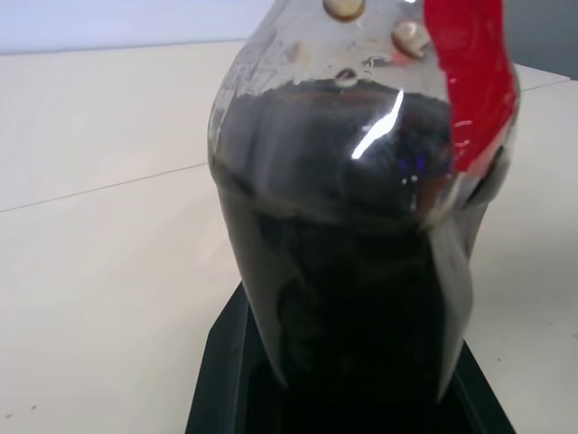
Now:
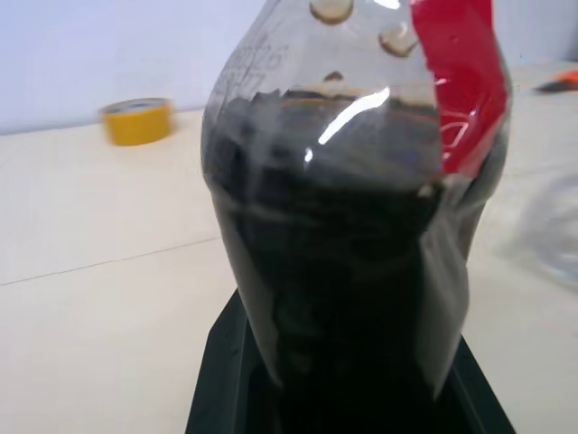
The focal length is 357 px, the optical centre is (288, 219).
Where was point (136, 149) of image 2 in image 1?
out of view
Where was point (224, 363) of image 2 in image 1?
on the gripper
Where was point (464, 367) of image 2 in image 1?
on the gripper
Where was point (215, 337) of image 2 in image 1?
on the gripper
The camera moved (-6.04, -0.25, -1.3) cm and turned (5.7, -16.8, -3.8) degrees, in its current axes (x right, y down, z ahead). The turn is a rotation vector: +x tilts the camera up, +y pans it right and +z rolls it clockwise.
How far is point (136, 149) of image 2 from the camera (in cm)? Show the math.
Same point in image 1: out of view, so can't triangulate
Depth by eye ≈ 45.7 cm
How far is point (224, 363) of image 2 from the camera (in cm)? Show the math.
Same point in image 1: it moves with the camera, so can't triangulate
Depth by eye ≈ 6.2 cm
